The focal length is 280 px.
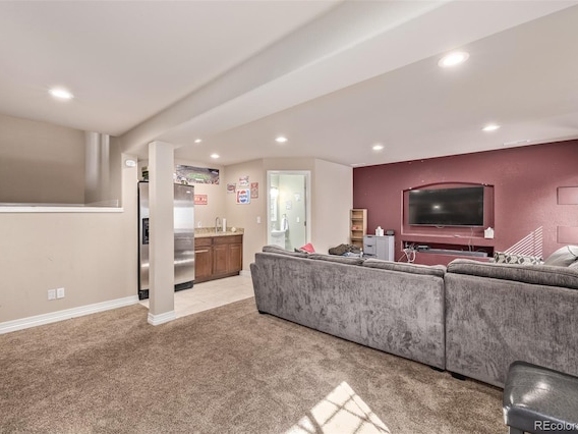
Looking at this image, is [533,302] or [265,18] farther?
[533,302]

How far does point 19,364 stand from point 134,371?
106 cm

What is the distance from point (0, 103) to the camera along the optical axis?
8.94 feet

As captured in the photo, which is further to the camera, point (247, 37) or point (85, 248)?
point (85, 248)

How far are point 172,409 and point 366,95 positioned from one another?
2.99 meters

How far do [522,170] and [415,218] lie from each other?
1.95 metres

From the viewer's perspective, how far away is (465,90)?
106 inches

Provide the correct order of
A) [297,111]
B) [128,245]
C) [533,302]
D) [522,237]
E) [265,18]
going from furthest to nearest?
[522,237]
[128,245]
[297,111]
[533,302]
[265,18]

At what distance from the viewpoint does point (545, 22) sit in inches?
69.5

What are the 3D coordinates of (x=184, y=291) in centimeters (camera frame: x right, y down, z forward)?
(-176, 125, 466)

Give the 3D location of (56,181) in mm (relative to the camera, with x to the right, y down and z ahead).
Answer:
(-3888, -587, 4522)

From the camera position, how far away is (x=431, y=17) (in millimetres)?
1286

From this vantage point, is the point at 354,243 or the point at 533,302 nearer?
the point at 533,302

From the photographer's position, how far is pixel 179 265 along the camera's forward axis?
4647mm

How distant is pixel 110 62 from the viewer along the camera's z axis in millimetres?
2052

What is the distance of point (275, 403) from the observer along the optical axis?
6.22 ft

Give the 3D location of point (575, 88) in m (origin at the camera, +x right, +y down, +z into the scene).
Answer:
(2.56, -1.16, 2.68)

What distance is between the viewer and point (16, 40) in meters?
1.77

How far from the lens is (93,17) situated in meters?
1.59

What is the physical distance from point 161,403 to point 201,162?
4.75 m

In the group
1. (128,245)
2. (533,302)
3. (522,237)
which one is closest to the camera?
(533,302)

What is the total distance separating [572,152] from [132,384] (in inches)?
262

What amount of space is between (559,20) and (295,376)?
289cm
